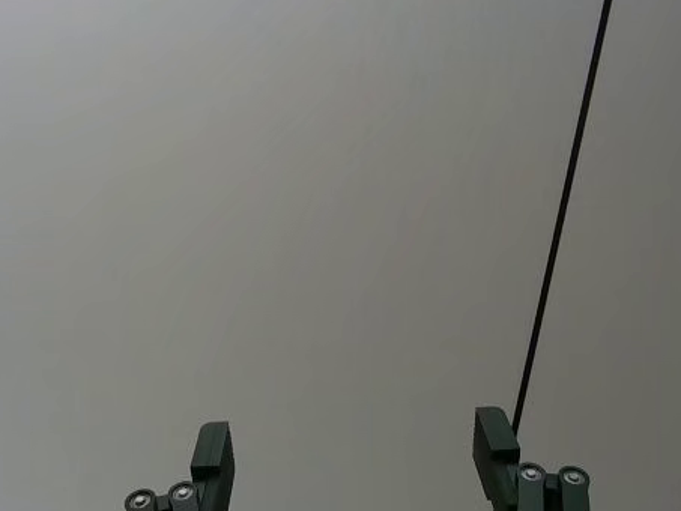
**What's the length of the vector from the pale wall at (236, 120) to the point at (579, 393), in centimeters?**
approx. 27.0 centimeters

**what is distance between the point at (459, 71) and the point at (287, 460)
Report lengths in centimeters.**
approx. 27.7 centimeters

**Of the pale wall at (236, 120) and the point at (45, 311), is the latter farther from the camera? Reply YES or NO.**
YES

**Which one is deeper in the image, the point at (526, 484) or the point at (124, 175)?**
the point at (124, 175)

**Camera distance of the point at (459, 71), in centimeters?**
approx. 34.2 centimeters

**between the point at (287, 460) and the point at (579, 393) which is further from camera**
the point at (287, 460)

